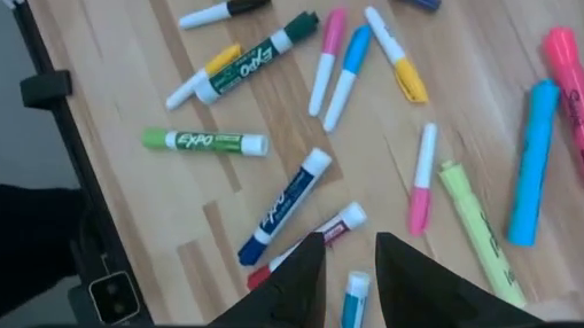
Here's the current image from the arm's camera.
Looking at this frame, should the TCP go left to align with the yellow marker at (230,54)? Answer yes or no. Yes.
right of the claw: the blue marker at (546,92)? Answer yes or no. Yes.
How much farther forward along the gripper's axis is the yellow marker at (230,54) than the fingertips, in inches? About 9.4 inches.
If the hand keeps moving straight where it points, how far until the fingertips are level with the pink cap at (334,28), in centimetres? About 22.8 centimetres.
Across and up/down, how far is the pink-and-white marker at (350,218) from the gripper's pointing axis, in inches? 0.7 inches to the right / 3.0 inches down.
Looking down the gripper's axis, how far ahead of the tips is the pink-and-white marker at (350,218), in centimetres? About 17.3 centimetres.
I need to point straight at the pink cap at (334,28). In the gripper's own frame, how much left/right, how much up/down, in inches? 0.2 inches to the right / 2.6 inches up.
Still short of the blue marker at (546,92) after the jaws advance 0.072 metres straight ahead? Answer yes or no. Yes.
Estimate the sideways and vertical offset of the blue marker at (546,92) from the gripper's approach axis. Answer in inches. 6.0 inches to the right / 0.9 inches up.
